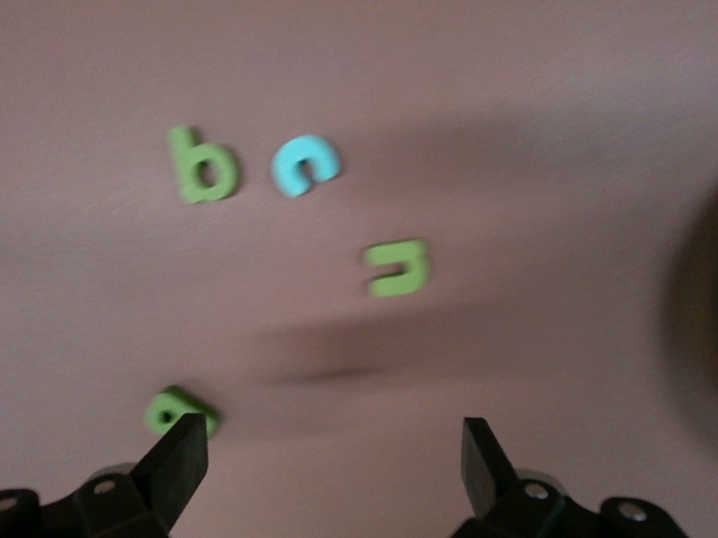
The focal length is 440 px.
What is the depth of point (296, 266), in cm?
20.0
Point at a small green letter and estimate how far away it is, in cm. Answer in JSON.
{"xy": [191, 156], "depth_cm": 18.3}
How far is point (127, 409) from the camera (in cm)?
21.8
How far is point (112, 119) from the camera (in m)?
0.19
